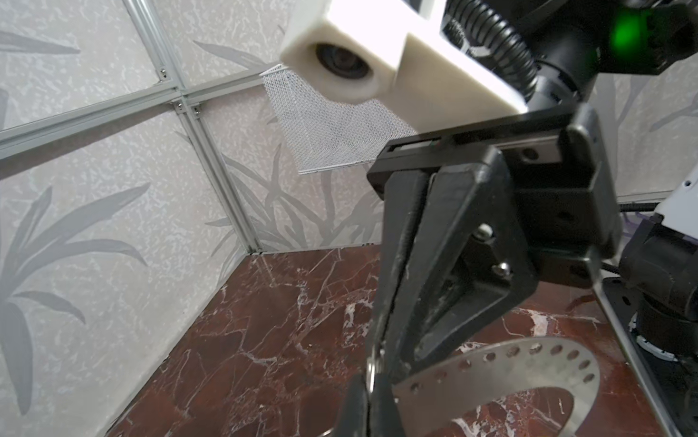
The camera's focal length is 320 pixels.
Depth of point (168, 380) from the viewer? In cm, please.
It's roughly 55.6 centimetres from the lens.
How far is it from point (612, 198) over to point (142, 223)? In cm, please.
Around 71.3 centimetres, point to point.
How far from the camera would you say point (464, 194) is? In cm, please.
It's about 11.0 centimetres away.
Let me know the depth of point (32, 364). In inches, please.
That's 18.7 inches.
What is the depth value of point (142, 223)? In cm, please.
Approximately 63.4 centimetres.
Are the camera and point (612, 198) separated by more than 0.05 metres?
yep
